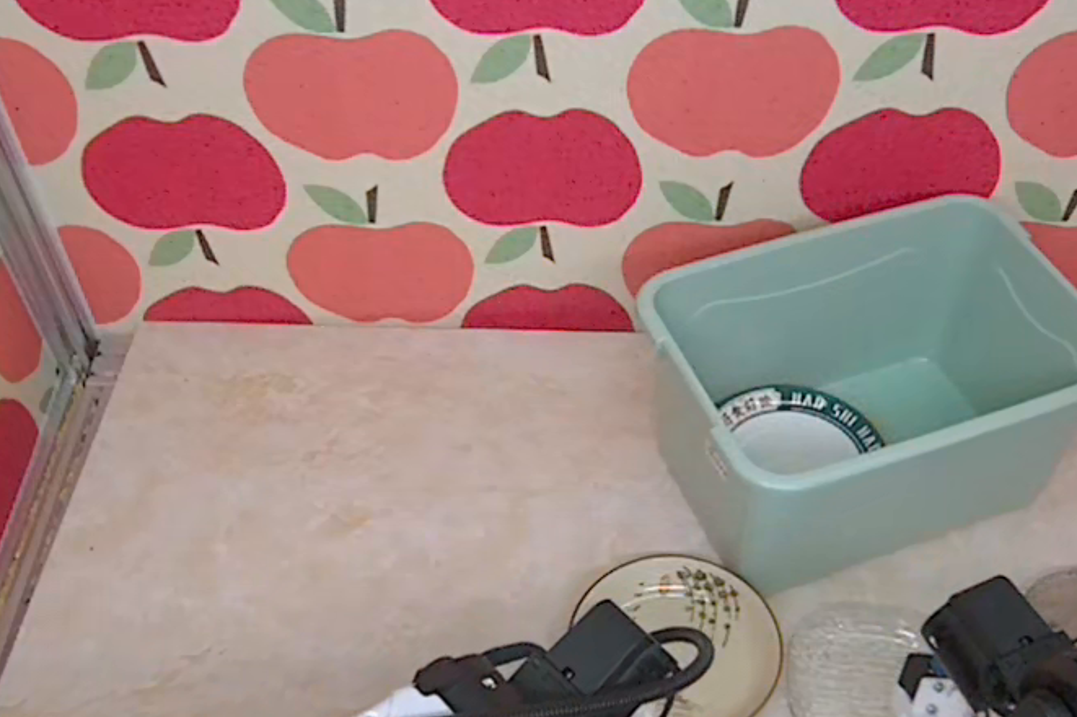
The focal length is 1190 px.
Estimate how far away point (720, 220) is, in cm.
116.8
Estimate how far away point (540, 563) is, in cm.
106.5
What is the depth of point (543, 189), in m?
1.14
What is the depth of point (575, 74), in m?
1.04
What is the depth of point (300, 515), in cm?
110.2
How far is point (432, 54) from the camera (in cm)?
103.9
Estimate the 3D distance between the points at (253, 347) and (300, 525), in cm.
23.7
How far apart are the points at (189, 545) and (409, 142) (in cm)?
41.7
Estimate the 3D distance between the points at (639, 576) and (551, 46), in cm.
46.3
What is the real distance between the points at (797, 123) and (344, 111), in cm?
41.0
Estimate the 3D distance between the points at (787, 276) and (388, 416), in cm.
41.1
